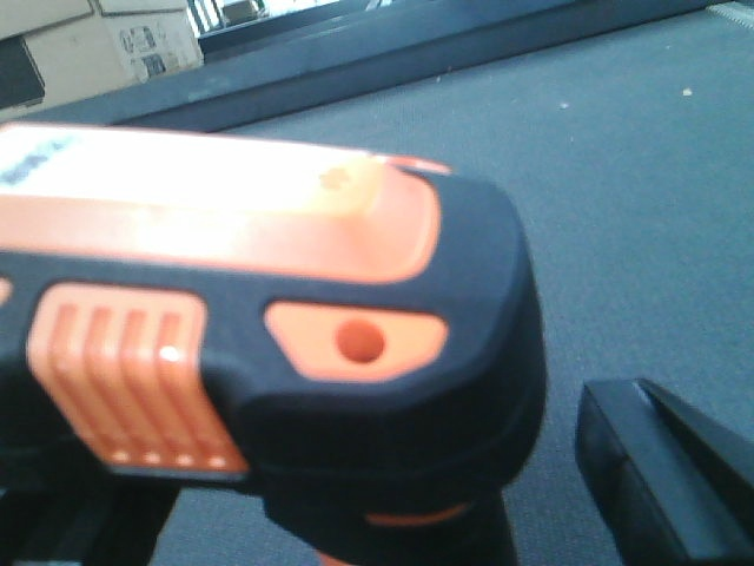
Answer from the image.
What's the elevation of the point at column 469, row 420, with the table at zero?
Around 15.0 centimeters.
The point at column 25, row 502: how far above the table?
Around 14.0 centimeters.
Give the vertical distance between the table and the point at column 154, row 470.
Around 14.7 centimeters.
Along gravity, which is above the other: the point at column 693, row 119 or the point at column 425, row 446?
The point at column 425, row 446.
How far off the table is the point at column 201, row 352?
Around 16.4 centimeters.
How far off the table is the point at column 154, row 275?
Around 17.1 centimeters.
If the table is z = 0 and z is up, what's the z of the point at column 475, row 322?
Around 15.9 centimeters.
